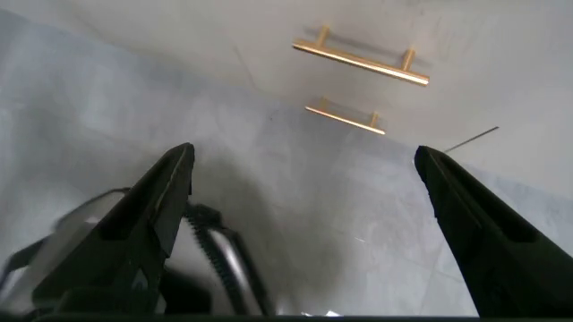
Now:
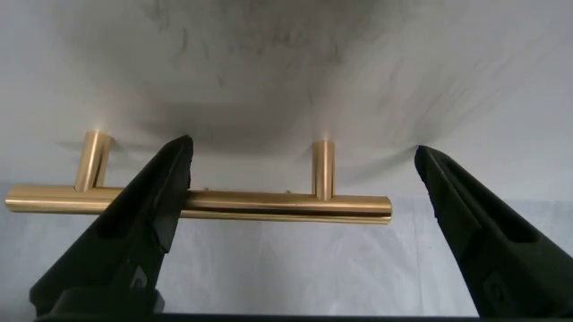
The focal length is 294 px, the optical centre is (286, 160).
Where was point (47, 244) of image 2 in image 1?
[205, 128]
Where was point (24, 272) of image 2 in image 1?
[190, 140]
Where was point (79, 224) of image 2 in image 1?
[225, 121]
